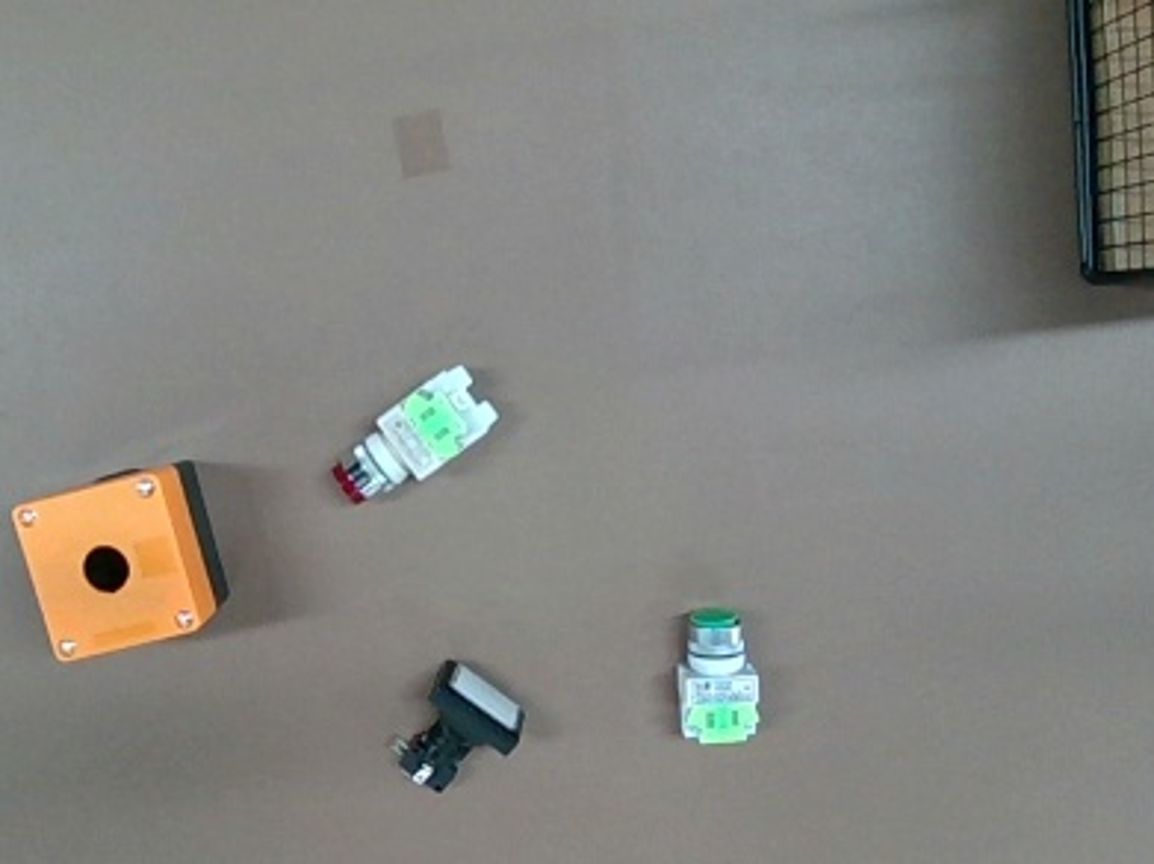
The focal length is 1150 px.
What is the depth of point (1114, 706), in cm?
59.8
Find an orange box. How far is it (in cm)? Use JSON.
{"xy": [122, 547], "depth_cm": 52.7}
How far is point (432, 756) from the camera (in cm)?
59.1
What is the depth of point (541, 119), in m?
0.556
